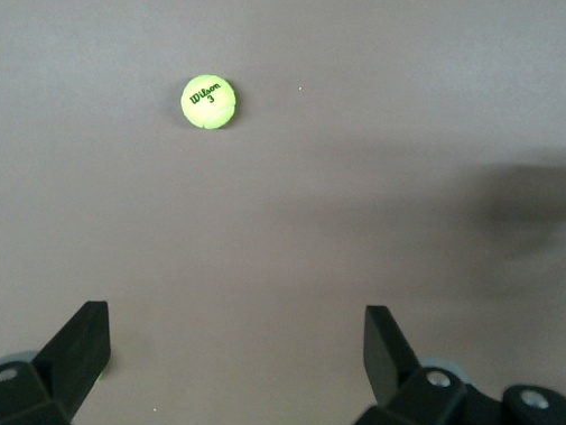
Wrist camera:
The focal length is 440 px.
### Is the arm lined up on the ball, give or take 2 inches? Return JSON.
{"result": false}

### How far away along the pointing direction is the ball from the gripper fingertips? Report lengths in inches. Return JSON.
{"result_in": 14.8}

